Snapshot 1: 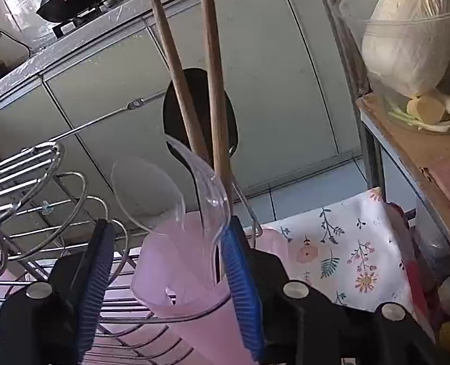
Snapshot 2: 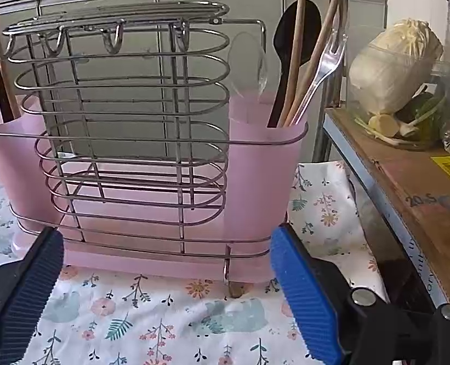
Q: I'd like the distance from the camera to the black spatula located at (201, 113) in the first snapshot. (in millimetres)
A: About 149 millimetres.
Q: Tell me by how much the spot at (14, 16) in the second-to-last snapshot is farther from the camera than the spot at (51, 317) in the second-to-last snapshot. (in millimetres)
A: Just about 1186 millimetres.
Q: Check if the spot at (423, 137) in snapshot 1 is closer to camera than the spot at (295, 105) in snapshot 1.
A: Yes
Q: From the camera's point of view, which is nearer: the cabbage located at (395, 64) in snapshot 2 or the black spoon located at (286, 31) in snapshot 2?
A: Closer: the black spoon
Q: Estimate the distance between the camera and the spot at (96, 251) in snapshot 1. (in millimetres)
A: The camera is 100 millimetres from the spot at (96, 251) in snapshot 1.
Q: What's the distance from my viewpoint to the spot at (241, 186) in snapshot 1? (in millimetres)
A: It's about 1179 millimetres away.
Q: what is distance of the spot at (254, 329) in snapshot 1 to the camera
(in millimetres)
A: 81 millimetres.
